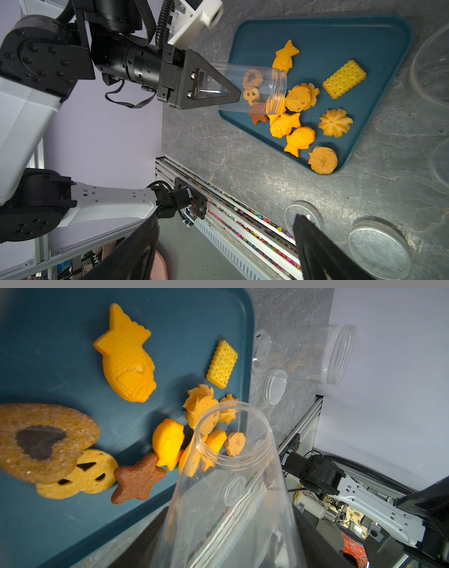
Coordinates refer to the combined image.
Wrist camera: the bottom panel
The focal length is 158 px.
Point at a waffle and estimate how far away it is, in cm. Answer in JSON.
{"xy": [223, 363], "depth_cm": 18.8}
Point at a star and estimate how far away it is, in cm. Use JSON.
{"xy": [136, 479], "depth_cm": 14.4}
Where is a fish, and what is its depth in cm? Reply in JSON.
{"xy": [126, 355], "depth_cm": 11.3}
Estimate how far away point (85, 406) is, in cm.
11.8
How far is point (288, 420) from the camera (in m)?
0.431
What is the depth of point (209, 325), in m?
0.170
